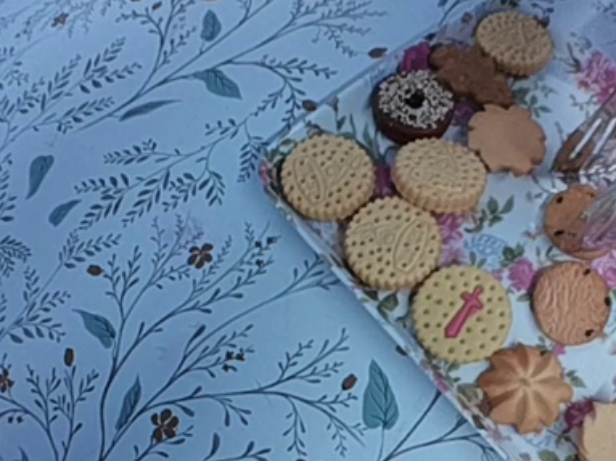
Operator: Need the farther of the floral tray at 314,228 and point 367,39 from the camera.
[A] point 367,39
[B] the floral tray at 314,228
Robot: [A]
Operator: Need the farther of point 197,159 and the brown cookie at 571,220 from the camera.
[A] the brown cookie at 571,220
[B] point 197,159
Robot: [B]
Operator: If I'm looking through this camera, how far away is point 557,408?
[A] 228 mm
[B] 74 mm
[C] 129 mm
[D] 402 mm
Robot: [A]
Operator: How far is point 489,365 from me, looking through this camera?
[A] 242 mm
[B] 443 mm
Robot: [A]
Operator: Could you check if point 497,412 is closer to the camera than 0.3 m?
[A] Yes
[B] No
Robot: [A]
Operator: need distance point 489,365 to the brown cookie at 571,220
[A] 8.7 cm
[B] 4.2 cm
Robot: [A]
